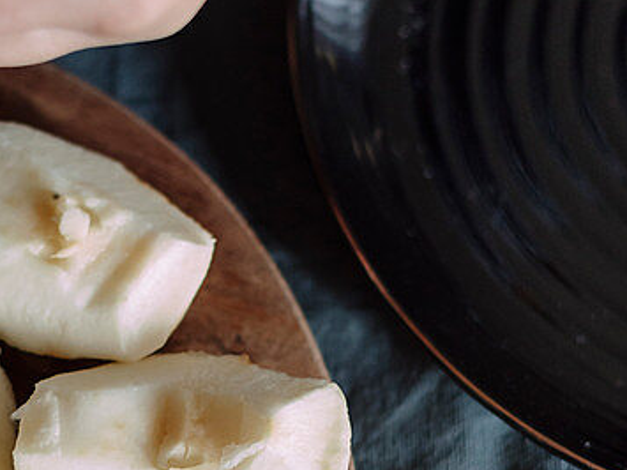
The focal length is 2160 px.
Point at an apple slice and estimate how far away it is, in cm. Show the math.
Location: (188, 442)
Edges: (20, 430), (347, 453)
Span in the image = √((347 − 20)² + (453 − 430)²) = 328 px
Real span ≈ 7.6 cm
Depth = focal length × real span ÷ span in the image = 2160 × 7.6 ÷ 328 = 50.0 cm
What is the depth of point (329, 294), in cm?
57.8
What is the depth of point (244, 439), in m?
0.499
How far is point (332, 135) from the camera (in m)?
0.568
